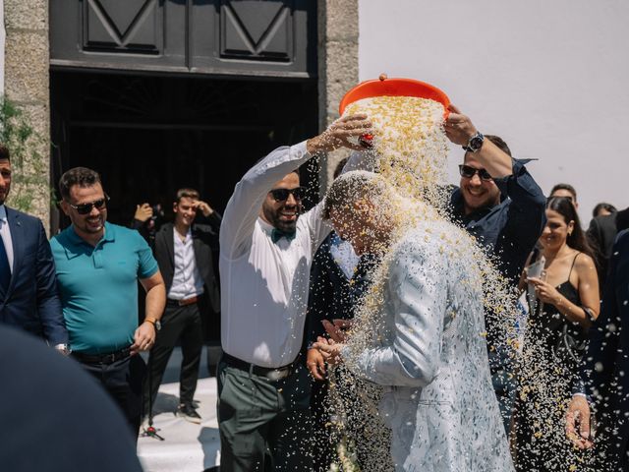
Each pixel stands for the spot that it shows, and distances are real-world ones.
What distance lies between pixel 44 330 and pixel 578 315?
8.41 ft

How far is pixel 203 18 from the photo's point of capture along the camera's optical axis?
5645 millimetres

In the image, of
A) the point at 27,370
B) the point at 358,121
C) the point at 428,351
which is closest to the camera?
the point at 27,370

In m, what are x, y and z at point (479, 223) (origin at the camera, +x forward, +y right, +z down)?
(2.97, 0.65, -0.05)

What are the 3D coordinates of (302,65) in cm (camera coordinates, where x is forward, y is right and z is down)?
(584, -10, -132)

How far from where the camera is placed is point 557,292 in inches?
154

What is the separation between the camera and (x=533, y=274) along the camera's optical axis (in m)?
4.16

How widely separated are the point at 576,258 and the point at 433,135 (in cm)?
168

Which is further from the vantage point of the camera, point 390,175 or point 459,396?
point 390,175

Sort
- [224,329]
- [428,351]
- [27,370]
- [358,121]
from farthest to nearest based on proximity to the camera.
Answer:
[224,329] → [358,121] → [428,351] → [27,370]

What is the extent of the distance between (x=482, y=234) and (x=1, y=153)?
2049 millimetres

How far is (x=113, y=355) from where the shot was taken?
11.6 ft

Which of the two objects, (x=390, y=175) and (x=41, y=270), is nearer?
(x=390, y=175)

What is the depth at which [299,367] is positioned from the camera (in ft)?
10.6

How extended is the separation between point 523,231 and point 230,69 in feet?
11.5

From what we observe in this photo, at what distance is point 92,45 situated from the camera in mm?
5449

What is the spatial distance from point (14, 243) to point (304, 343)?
133cm

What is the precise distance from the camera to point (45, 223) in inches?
207

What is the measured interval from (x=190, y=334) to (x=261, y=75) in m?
2.04

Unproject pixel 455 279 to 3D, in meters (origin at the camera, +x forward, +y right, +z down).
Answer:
(2.26, 0.42, 0.13)

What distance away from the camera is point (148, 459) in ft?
15.3

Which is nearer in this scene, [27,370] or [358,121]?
[27,370]

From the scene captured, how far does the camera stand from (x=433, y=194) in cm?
275
